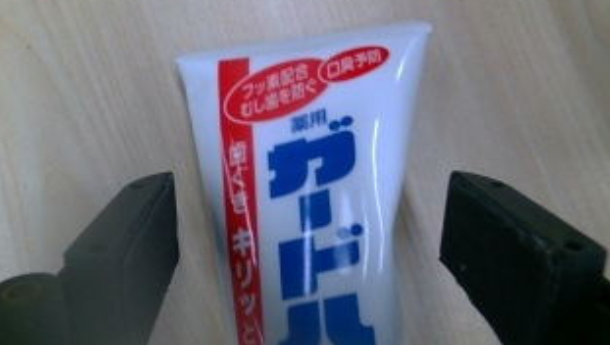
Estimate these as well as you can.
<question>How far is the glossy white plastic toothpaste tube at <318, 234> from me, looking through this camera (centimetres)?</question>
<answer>8.9 cm</answer>
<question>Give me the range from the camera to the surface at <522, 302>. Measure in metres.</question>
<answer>0.074 m</answer>
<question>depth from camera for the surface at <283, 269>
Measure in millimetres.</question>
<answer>89 mm</answer>
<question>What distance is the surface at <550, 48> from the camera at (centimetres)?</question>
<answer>13.1 cm</answer>
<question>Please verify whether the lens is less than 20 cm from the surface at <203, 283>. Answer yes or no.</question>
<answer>yes</answer>
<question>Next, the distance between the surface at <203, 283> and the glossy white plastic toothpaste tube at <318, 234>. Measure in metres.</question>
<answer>0.045 m</answer>
